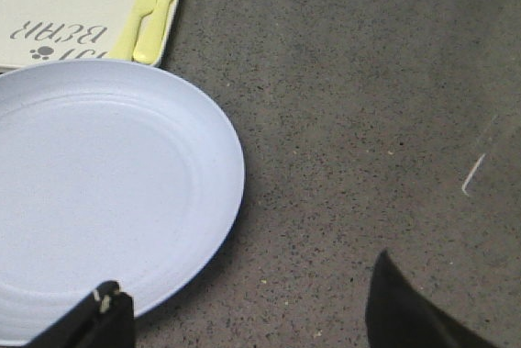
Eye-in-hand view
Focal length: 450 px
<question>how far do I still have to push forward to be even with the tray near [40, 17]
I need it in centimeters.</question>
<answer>36.3</answer>
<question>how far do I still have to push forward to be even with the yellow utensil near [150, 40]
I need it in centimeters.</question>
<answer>32.9</answer>
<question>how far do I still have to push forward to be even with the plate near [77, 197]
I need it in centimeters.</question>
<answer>18.7</answer>
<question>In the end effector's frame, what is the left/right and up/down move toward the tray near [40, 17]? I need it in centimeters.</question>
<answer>19.4 left, then 6.8 up</answer>
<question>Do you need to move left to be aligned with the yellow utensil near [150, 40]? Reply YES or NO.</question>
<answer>YES</answer>
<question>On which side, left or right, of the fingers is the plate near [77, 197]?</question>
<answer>left</answer>
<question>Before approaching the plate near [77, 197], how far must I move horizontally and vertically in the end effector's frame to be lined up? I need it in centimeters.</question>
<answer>11.4 left, then 4.5 down</answer>
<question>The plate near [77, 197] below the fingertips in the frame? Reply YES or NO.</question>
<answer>NO</answer>
